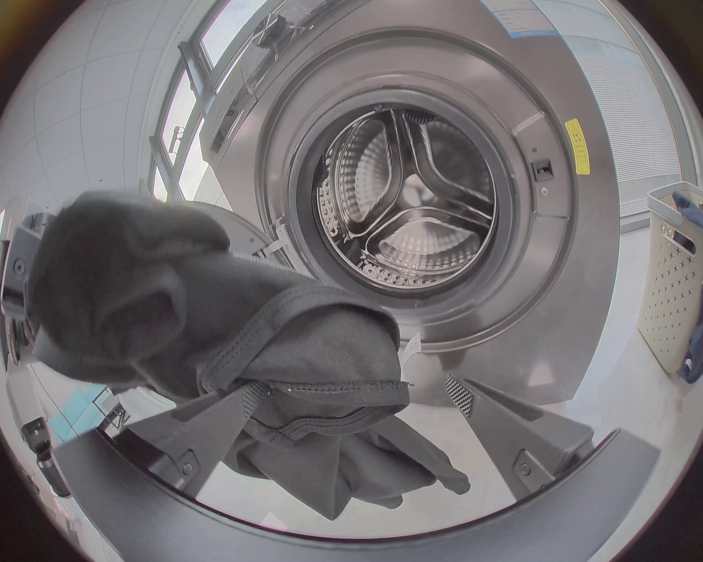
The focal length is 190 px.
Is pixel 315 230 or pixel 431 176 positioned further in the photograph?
pixel 431 176

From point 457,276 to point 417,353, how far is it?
0.155 m

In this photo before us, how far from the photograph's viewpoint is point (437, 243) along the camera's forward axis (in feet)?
1.609

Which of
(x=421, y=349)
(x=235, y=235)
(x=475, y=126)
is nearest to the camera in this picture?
(x=475, y=126)

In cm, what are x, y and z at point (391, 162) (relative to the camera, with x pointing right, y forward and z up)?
(10.0, 42.7, 29.9)

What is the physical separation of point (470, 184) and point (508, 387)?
44.4 centimetres

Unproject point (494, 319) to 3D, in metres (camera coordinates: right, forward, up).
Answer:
(0.200, 0.226, -0.055)

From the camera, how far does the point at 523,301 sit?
0.193 meters

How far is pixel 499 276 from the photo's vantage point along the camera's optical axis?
0.639ft

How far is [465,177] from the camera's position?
37.3cm

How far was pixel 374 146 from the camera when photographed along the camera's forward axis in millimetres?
437

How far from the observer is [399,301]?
0.327m

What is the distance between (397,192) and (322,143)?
0.930 feet

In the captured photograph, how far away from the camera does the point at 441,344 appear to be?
290 millimetres

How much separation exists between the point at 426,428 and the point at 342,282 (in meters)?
0.405

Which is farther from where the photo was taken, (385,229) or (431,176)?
(385,229)

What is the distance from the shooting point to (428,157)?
0.382 meters

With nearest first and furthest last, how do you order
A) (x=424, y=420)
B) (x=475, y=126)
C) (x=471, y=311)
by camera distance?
(x=475, y=126) < (x=471, y=311) < (x=424, y=420)

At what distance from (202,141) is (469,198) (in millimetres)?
620

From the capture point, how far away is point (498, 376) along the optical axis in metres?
0.262

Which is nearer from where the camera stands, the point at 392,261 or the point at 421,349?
the point at 421,349

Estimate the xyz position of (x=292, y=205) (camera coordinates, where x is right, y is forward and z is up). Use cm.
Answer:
(-9.5, 28.4, 12.0)

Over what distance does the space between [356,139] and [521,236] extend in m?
0.470
